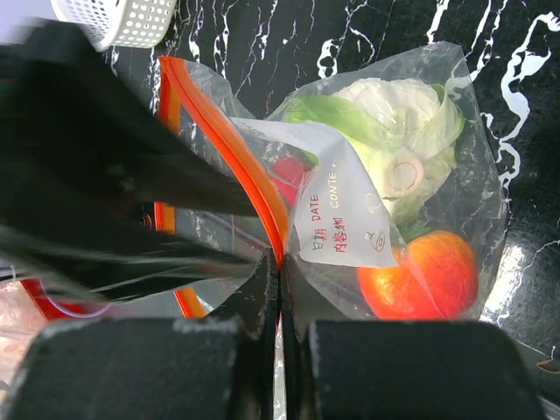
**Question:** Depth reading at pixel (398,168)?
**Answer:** 24.3 cm

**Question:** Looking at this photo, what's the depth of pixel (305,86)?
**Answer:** 35.7 cm

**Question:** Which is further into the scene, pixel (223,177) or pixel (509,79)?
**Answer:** pixel (509,79)

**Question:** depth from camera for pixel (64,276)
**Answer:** 13.2 cm

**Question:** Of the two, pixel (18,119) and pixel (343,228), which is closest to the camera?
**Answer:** pixel (18,119)

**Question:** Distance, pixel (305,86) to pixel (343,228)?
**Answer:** 24.0 cm

